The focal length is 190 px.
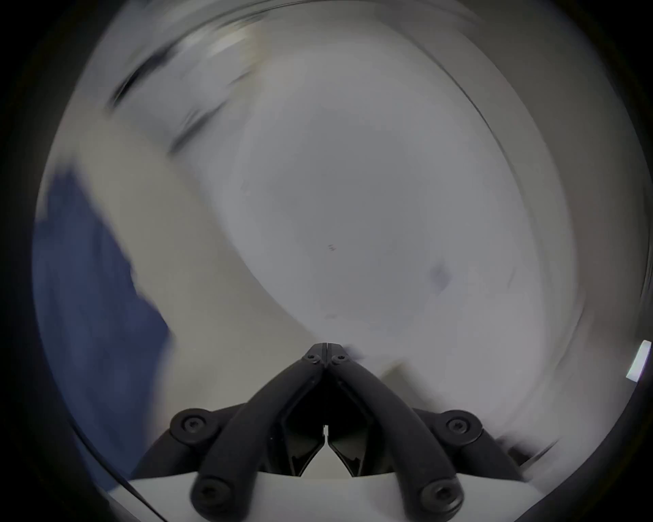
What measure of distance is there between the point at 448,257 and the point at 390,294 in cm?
53.2

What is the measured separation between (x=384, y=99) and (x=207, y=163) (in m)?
1.388

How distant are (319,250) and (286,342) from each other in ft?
1.939

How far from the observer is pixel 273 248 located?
1.144 m

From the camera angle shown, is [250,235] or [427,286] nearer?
[250,235]

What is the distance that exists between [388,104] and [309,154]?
780 mm

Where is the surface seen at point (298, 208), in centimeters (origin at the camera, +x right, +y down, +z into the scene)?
(-17.2, -32.1, 113.6)

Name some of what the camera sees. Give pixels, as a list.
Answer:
- shirt (92,289)

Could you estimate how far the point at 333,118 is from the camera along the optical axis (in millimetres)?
1090

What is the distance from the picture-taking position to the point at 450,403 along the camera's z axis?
1364mm

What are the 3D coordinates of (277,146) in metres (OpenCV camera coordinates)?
(-0.326, -0.752, 1.086)

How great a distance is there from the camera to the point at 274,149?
1.087 m

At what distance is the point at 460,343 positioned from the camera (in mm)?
1312

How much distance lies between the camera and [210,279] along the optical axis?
662mm

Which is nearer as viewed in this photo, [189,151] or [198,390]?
[198,390]

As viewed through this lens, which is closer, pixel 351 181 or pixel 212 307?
pixel 212 307

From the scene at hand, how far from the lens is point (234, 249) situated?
1.122 m

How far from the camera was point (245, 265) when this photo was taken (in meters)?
1.137
